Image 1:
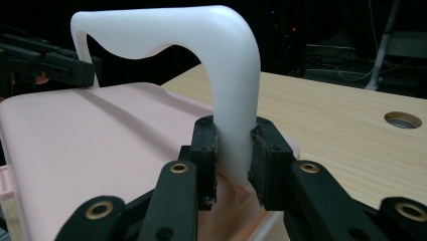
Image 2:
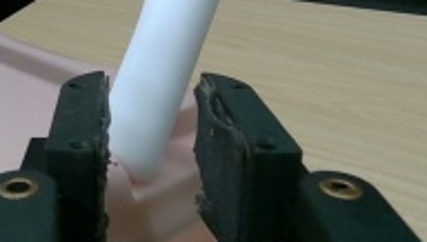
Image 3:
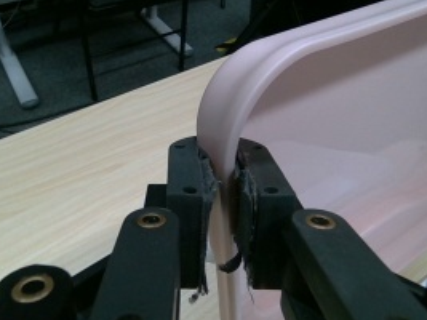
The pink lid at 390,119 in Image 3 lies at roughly 193 mm from the camera.
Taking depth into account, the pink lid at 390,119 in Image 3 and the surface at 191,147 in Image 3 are 136 mm apart.
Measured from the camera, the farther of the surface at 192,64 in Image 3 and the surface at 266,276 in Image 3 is the surface at 192,64 in Image 3.
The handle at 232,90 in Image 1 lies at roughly 82 mm from the camera.
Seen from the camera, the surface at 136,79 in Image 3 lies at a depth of 1483 mm.
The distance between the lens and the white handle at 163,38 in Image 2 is 98 mm.
